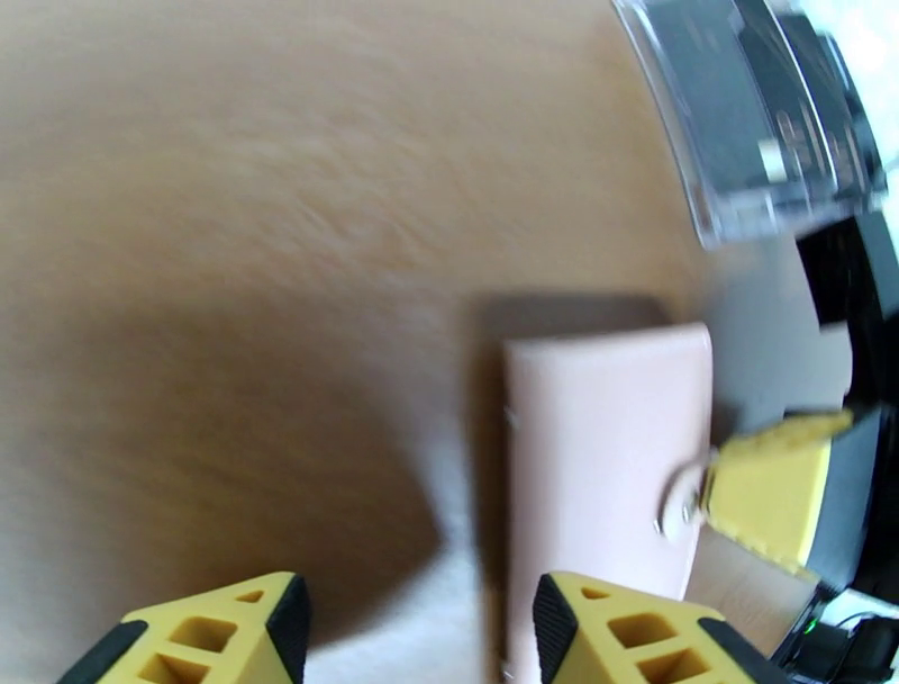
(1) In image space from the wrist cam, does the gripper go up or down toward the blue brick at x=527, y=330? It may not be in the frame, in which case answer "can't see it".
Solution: can't see it
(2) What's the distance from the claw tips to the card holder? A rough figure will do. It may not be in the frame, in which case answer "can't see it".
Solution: I estimate 51 mm.
